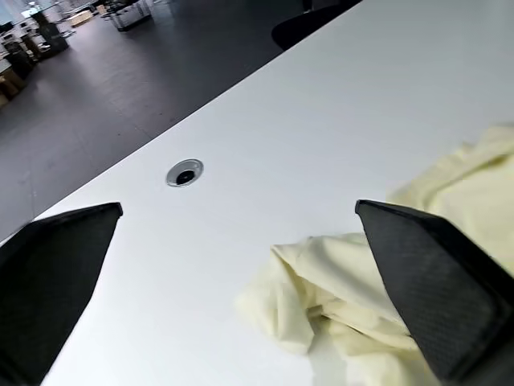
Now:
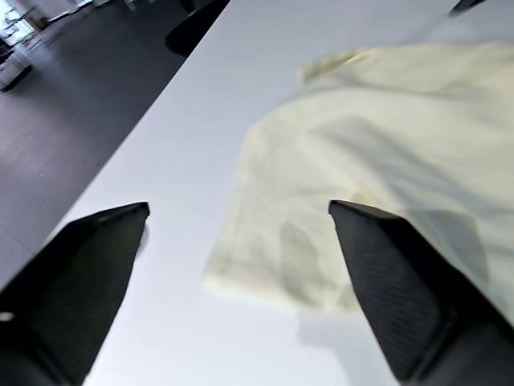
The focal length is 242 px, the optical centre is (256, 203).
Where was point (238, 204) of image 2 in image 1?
[273, 177]
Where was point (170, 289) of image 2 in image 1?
[204, 214]
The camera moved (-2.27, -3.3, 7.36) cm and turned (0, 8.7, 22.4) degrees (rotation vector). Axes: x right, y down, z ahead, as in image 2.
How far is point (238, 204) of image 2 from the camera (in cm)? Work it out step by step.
In image 1: (273, 177)
Lens distortion: small
With the camera's turn undone = (273, 177) rotated by (0, -8.7, -22.4) degrees = (226, 179)
Disparity in y = 179 - 204 = -25 px
Pixels from centre = 179 - 203 = -24 px
Depth = (focal length * move down - pixels from centre * move ahead) / disparity = (242 * (-3.3) - (-24) * 7.36) / (-25) = (-798.6 - (-176.64)) / (-25) = -621.96 / (-25) = 24.9 cm
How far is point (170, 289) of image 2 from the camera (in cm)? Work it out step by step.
In image 1: (204, 214)
Lens distortion: small
With the camera's turn undone = (204, 214) rotated by (0, -8.7, -22.4) degrees = (174, 242)
Disparity in y = 242 - 289 = -47 px
Pixels from centre = 242 - 203 = 39 px
Depth = (focal length * move down - pixels from centre * move ahead) / disparity = (242 * (-3.3) - 39 * 7.36) / (-47) = (-798.6 - 287.04) / (-47) = -1085.64 / (-47) = 23.1 cm
